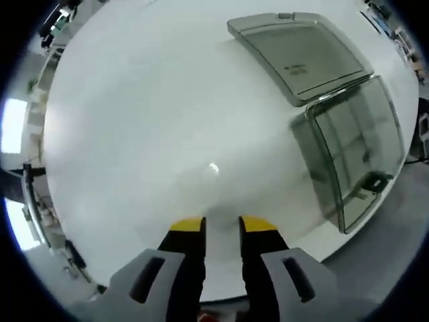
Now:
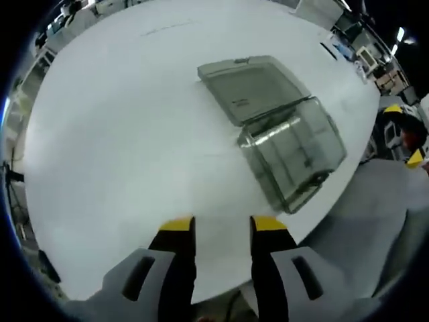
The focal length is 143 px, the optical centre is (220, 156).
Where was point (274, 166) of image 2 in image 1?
[332, 161]
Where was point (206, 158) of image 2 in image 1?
[248, 147]
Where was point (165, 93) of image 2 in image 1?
[187, 59]
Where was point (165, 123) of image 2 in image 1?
[190, 99]
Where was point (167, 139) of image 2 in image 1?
[192, 121]
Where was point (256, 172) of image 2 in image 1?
[311, 168]
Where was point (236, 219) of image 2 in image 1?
[279, 225]
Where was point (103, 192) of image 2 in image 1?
[120, 188]
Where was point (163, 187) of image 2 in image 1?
[190, 185]
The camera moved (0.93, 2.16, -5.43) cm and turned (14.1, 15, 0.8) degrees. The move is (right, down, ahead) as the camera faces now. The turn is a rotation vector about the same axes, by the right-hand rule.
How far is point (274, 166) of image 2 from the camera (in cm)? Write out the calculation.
Same point in image 1: (332, 161)
Lens distortion: too large to triangulate
Estimated depth ≈ 19.7 cm
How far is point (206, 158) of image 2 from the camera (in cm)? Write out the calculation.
Same point in image 1: (248, 147)
Lens distortion: small
Without the rotation = (248, 147) rotated by (-14.1, -15, -0.8) degrees = (210, 182)
Disparity in y = 182 − 158 = 24 px
Pixels from centre = 182 − 156 = 26 px
Depth = (focal length × move down − pixels from centre × move ahead) ÷ disparity = (143 × 2.16 − 26 × (-5.43)) ÷ 24 = (308.88 − (-141.18)) ÷ 24 = 450.06 ÷ 24 = 18.8 cm
